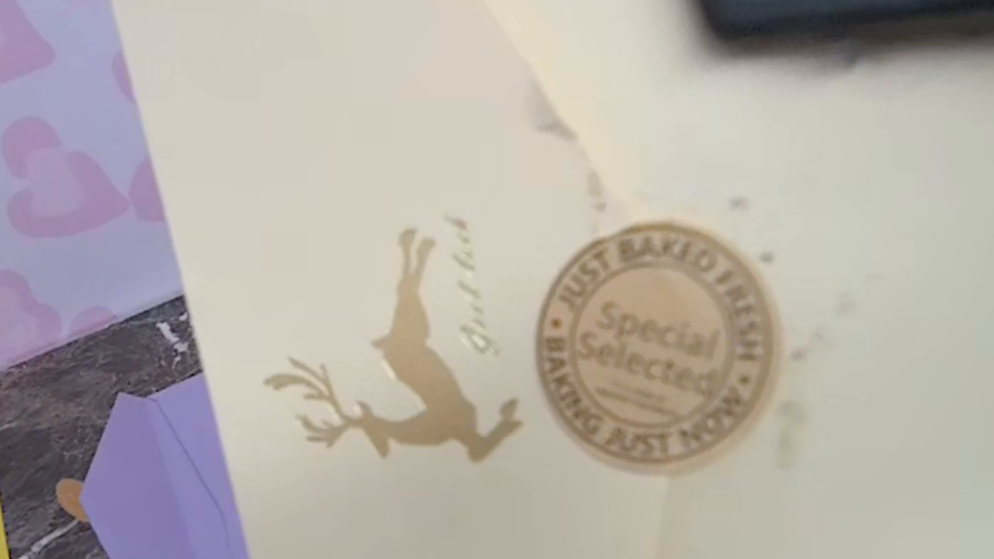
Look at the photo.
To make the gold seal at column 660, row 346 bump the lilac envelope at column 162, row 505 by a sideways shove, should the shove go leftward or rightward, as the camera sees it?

Leftward.

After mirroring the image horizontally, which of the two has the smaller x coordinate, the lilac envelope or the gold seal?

The gold seal.

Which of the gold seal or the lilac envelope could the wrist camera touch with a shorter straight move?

The gold seal.

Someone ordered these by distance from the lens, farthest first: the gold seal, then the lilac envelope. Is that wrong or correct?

Wrong.

